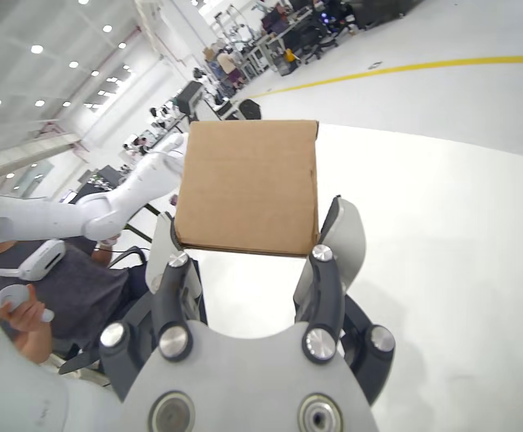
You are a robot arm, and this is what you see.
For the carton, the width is eighty millimetres.
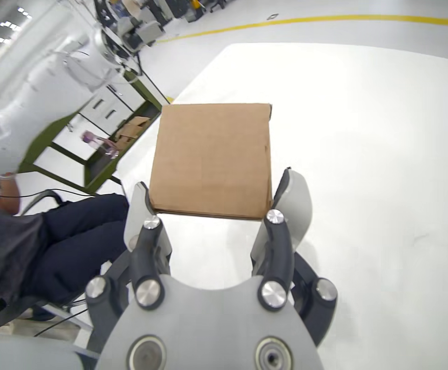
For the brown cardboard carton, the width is eighty-one millimetres.
